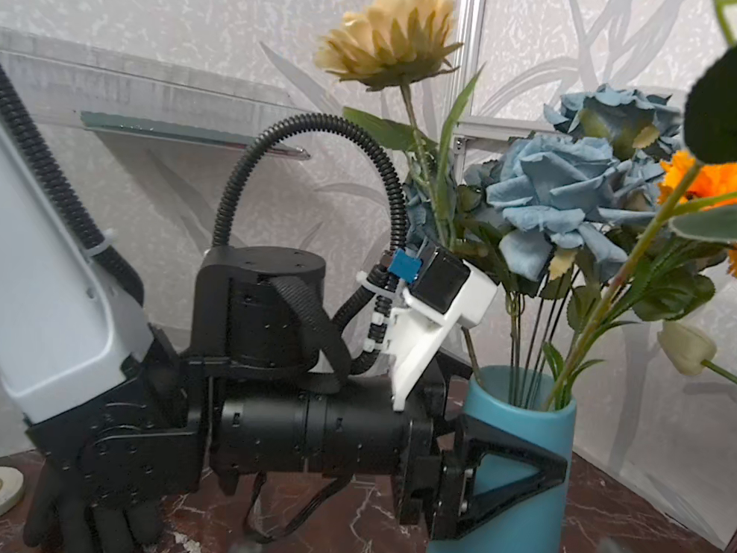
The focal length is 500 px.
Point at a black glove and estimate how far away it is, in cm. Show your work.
Location: (95, 527)
Endpoints: (30, 506), (145, 545)
Size in pixels = √((145 - 30)² + (545 - 506)²) = 121 px
Physical size ≈ 10.1 cm
Distance from the camera = focal length × physical size / size in pixels = 500 × 10.1 / 121 = 41.7 cm
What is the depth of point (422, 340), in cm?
30.2
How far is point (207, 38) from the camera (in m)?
0.62
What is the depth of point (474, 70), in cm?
84.1
